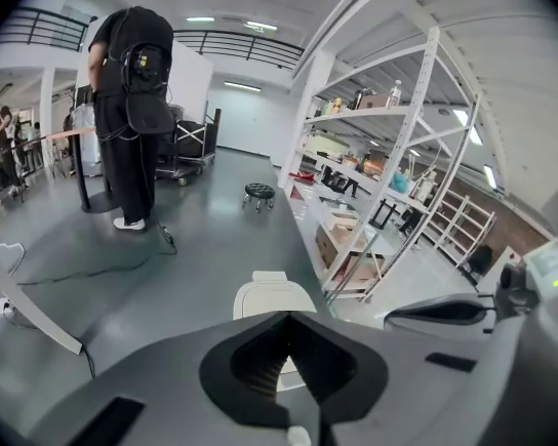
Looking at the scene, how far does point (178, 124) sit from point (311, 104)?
2.01m

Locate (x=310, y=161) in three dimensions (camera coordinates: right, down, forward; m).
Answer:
(1.493, -3.010, 7.222)

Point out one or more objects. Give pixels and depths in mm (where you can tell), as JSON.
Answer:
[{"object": "white metal shelf rack", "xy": [407, 176]}, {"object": "small black wheeled stool", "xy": [258, 195], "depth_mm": 1564}]

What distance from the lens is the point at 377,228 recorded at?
10.468 ft

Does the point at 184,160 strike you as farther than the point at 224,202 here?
Yes

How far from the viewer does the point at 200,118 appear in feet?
8.35

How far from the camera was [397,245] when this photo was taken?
2719 mm

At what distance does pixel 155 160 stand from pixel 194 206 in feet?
2.04

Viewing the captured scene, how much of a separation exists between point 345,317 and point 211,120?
16.828 ft

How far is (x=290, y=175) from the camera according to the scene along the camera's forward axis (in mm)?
2212

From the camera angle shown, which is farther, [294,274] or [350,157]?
[350,157]

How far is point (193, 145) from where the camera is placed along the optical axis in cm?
219.2

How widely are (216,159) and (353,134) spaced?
3.01 metres

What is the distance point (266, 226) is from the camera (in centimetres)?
146.5

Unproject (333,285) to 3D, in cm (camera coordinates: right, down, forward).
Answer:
(43.1, 49.1, 111.8)

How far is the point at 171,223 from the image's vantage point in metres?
1.14

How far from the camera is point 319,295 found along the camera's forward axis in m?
0.90
